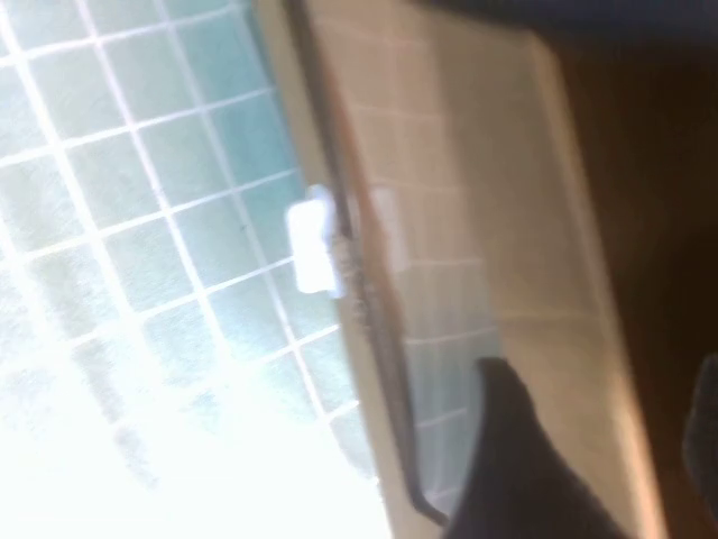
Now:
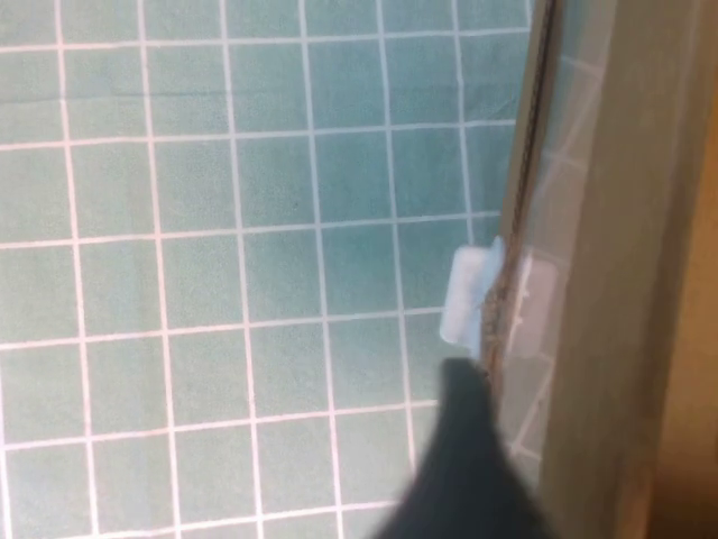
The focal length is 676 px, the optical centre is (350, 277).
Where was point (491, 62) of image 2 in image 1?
out of view
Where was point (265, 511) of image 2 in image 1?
out of view
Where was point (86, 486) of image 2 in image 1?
out of view
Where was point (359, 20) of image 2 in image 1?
out of view
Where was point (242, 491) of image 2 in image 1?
out of view
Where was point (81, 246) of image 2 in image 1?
out of view
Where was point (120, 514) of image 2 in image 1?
out of view
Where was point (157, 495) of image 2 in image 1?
out of view
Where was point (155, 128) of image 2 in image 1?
out of view
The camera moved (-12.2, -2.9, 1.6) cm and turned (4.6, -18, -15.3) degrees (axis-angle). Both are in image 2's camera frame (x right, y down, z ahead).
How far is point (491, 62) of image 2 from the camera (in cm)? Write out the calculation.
Same point in image 1: out of view, so can't triangulate
Depth ≈ 36.3 cm
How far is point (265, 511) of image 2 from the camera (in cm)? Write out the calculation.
Same point in image 1: out of view, so can't triangulate
Depth ≈ 34.5 cm
